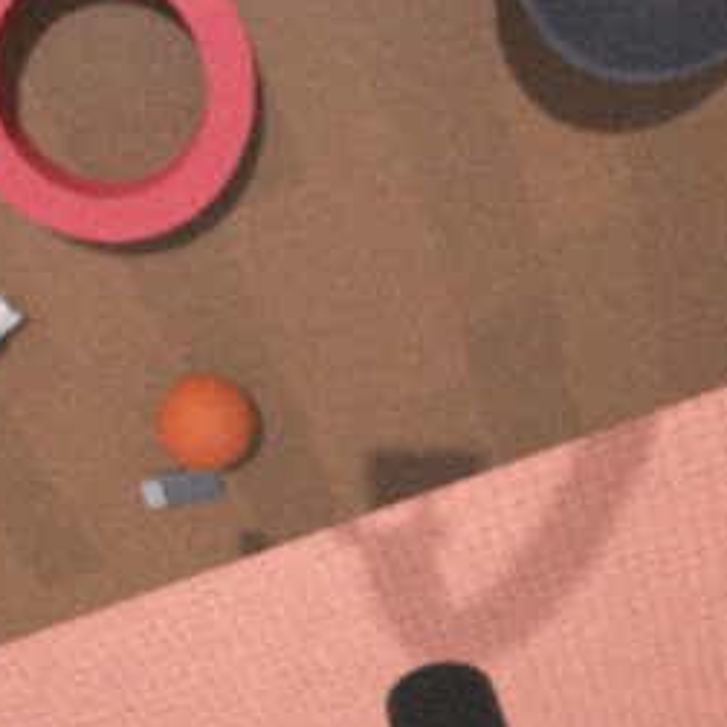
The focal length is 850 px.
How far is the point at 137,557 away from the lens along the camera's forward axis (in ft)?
1.370

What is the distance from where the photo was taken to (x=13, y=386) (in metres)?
0.366

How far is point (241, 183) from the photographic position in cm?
34.5

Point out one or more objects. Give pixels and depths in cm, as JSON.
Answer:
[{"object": "ball", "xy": [207, 424], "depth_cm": 34.4}]

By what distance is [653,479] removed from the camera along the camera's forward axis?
62.56 inches

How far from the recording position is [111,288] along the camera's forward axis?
35.4cm

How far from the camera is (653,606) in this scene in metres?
1.736

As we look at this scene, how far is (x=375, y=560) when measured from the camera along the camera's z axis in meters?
1.583

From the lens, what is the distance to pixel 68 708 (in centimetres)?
164.5
